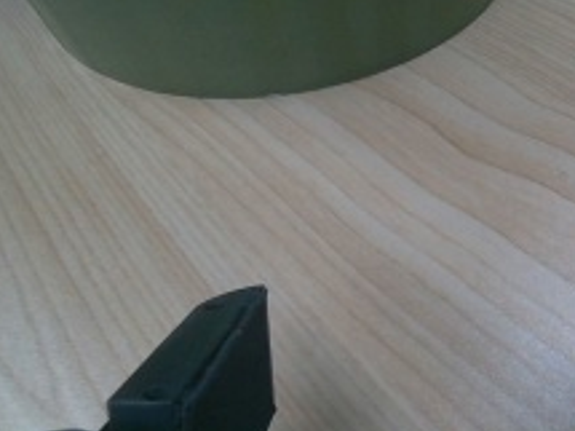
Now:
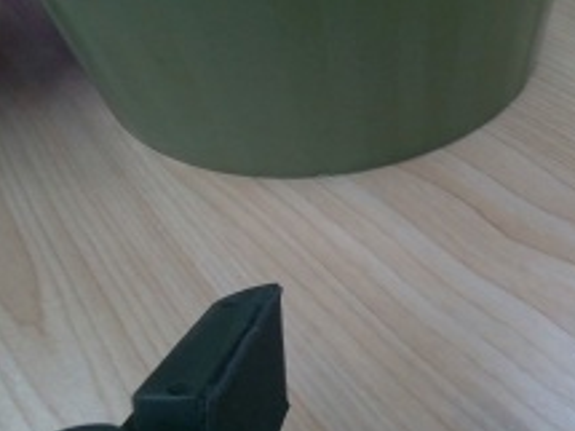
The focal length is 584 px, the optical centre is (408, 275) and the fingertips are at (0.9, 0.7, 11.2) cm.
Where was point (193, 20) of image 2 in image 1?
out of view
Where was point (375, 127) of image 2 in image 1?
[324, 39]
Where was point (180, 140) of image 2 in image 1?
[120, 61]
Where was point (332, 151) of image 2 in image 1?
[281, 71]
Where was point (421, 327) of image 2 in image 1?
[368, 247]
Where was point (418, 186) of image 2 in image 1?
[374, 104]
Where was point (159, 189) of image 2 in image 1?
[100, 111]
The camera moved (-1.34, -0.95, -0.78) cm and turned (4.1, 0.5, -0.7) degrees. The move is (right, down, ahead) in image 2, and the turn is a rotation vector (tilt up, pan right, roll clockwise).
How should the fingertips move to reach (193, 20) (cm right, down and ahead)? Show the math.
Match in image 1: out of view, so can't triangulate
Estimated depth: about 13.4 cm
Right of the camera = (x - centre x) * depth / focal length = (193 - 408) * 13.4 / 584 = -4.9 cm
Down from the camera = (y - centre y) * depth / focal length = (20 - 275) * 13.4 / 584 = -5.9 cm
Offset = (right, down, depth) - fingertips = (-4.9, -5.9, 13.4) - (0.9, 0.7, 11.2) = (-5.8, -6.6, 2.2) cm
Would closing now pinch that exact spot? no
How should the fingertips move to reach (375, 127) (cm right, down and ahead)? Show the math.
Match in image 1: (324, 39)
Lens distortion: small
With the camera's turn undone = (324, 39) rotated by (-4.1, -0.5, 0.7) degrees = (324, 85)
Shift in x = 324 - 375 = -51 px
Pixels from centre = 324 - 408 = -84 px
Depth = (focal length * move right - pixels from centre * move ahead) / shift = (584 * (-1.34) - (-84) * (-0.78)) / (-51) = (-782.56 - 65.52) / (-51) = -848.08 / (-51) = 16.6 cm
Right of the camera = (x - centre x) * depth / focal length = (375 - 408) * 16.6 / 584 = -0.9 cm
Down from the camera = (y - centre y) * depth / focal length = (127 - 275) * 16.6 / 584 = -4.2 cm
Offset = (right, down, depth) - fingertips = (-0.9, -4.2, 16.6) - (0.9, 0.7, 11.2) = (-1.8, -4.9, 5.4) cm
Would closing now pinch that exact spot? no
